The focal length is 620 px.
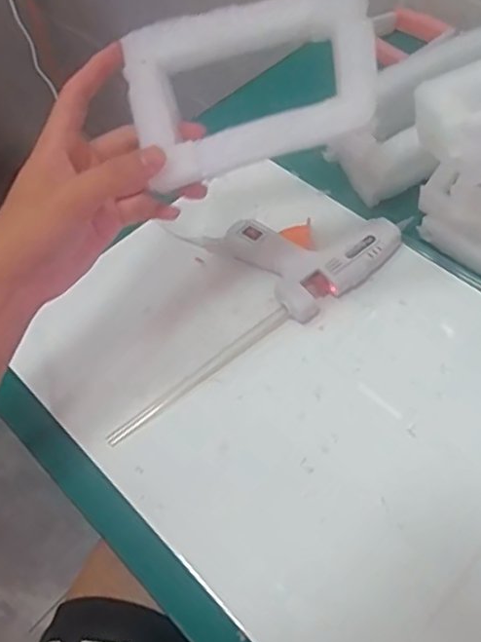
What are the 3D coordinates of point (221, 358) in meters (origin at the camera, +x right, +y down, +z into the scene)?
(-0.013, 0.028, 0.487)

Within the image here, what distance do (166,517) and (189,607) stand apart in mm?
95

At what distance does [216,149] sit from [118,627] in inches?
16.86

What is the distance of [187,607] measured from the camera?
1.603 ft

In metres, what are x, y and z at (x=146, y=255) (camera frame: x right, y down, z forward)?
(-0.082, -0.060, 0.564)

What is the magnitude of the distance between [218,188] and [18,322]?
0.832 feet

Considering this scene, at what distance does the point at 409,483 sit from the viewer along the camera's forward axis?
0.42 m

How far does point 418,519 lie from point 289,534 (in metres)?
0.09

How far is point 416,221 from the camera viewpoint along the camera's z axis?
20.65 inches

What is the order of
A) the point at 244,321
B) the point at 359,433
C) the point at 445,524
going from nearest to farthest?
the point at 445,524 → the point at 359,433 → the point at 244,321

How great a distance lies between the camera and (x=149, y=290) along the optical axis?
1.786 ft

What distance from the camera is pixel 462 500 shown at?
404 mm

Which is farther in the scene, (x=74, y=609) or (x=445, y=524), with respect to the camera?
(x=74, y=609)

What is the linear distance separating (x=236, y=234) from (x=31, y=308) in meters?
0.20

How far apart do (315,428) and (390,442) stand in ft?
0.18

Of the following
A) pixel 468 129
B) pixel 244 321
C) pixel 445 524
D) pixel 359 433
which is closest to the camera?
pixel 468 129

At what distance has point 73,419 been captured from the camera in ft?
1.59

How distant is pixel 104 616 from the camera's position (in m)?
0.58

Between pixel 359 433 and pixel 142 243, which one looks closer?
pixel 359 433

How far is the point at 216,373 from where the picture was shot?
0.48 m

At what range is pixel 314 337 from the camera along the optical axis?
19.29 inches

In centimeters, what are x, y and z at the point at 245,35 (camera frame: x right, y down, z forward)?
(0.4, -17.9, 37.7)
